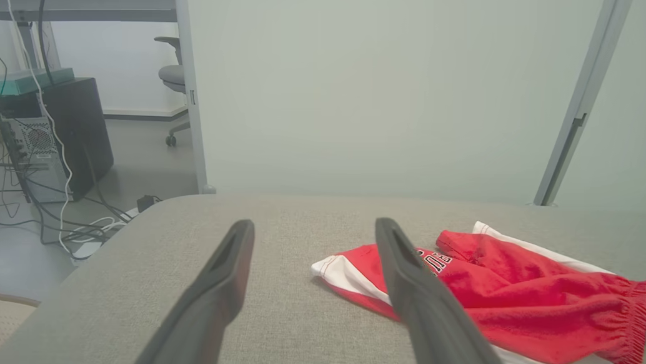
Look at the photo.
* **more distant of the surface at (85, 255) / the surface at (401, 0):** surface at (85, 255)
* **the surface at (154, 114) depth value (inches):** 110.5
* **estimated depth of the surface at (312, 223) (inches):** 17.9
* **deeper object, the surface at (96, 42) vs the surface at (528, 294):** surface at (96, 42)
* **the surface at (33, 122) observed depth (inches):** 44.1
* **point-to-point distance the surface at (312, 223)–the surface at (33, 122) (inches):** 51.1
